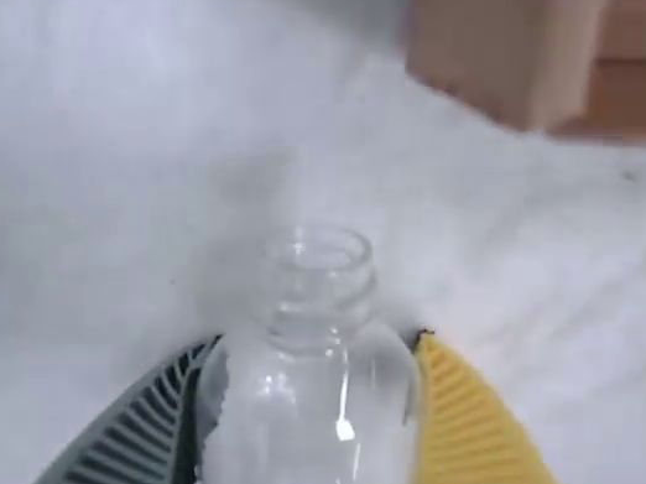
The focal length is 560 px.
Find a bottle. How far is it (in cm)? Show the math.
Pixel: (308, 394)
Opposite edges: (197, 394), (418, 394)
Size in pixels = 418 - 197 = 221 px
Actual size ≈ 5.1 cm
Distance = focal length × actual size / size in pixels = 560 × 5.1 / 221 = 12.9 cm
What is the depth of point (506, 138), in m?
0.106
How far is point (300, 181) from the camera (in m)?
0.109
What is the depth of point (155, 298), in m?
0.118
